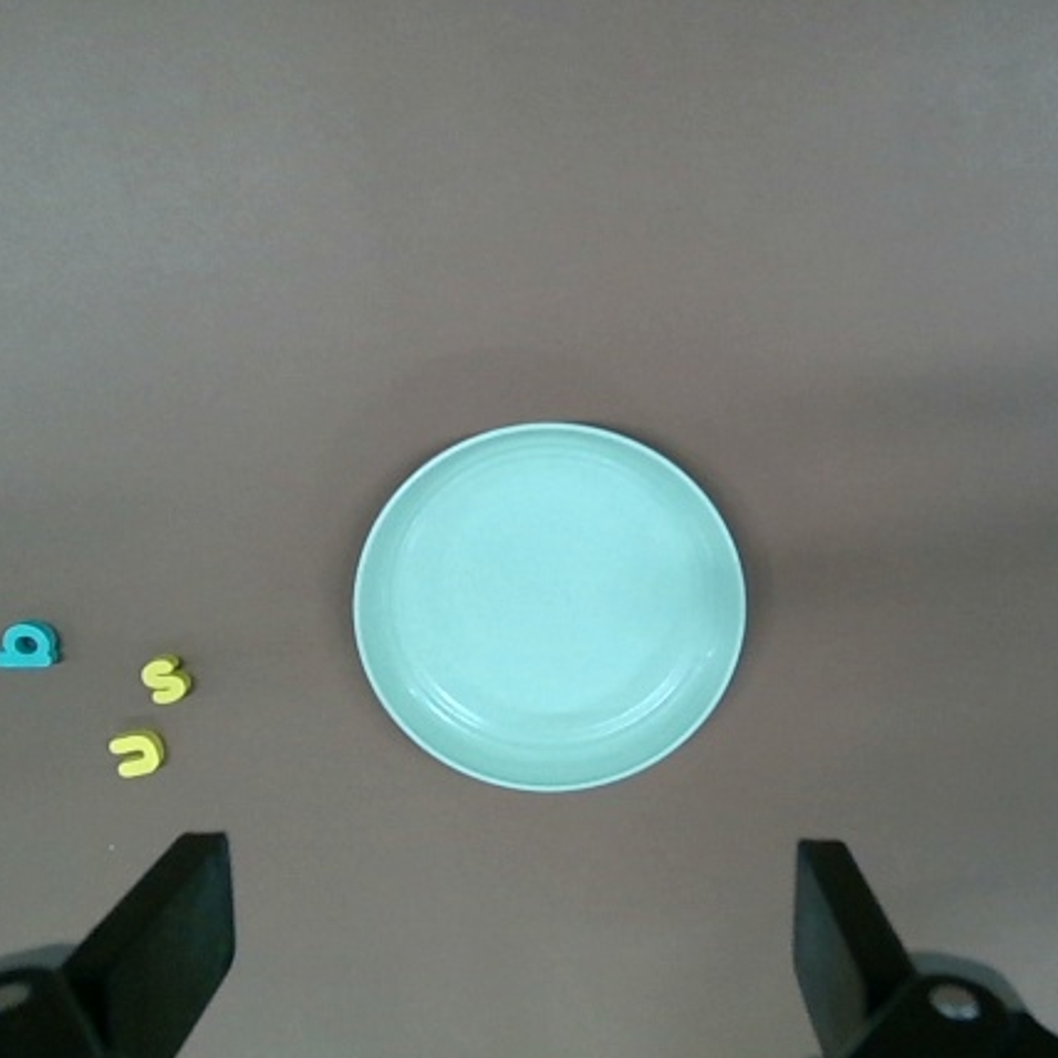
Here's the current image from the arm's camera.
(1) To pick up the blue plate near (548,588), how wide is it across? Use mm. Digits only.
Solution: 197
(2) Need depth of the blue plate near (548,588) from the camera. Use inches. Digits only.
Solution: 19.8
